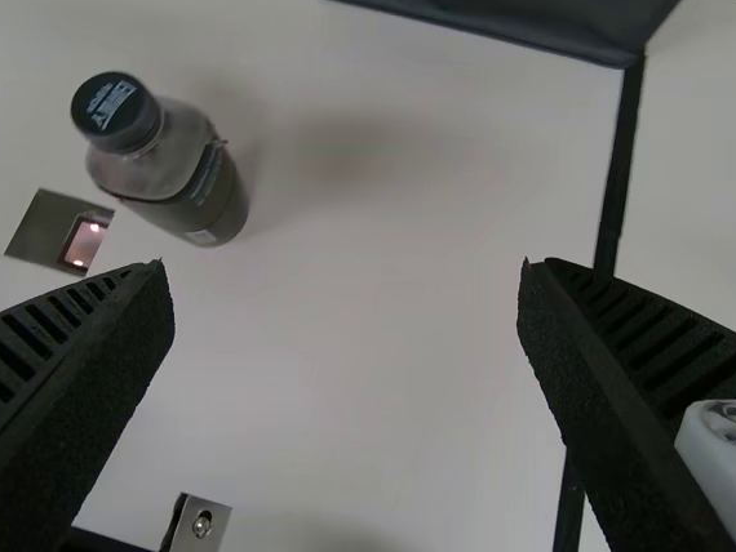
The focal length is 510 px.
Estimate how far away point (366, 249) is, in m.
0.400
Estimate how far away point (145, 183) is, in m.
0.280
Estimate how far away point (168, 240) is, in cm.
40.1
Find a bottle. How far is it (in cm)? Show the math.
Position in the image: (158, 157)
Endpoints: (133, 211), (187, 103)
Size in pixels = sqrt((187 - 133)**2 + (211 - 103)**2) = 121 px
True size ~ 7.1 cm
Depth = focal length * true size / size in pixels = 510 * 7.1 / 121 = 29.9 cm
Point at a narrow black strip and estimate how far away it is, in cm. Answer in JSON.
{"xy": [571, 494], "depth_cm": 35.3}
